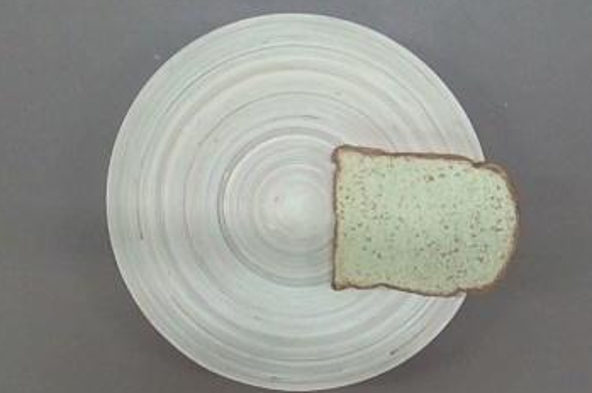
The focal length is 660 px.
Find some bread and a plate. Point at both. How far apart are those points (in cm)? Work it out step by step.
Bread: at (424, 221), depth ≈ 50.8 cm
Plate: at (221, 161), depth ≈ 53.3 cm
Gap in the image plane ≈ 16.9 cm
Depth gap = 53.3 − 50.8 = 2.5 cm
Straight-line distance = √(gap in the image plane² + depth gap²) = √(16.9² + 2.5²) = 17.1 cm
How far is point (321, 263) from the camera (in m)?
0.555
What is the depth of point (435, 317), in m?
0.536
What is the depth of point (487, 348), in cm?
58.4
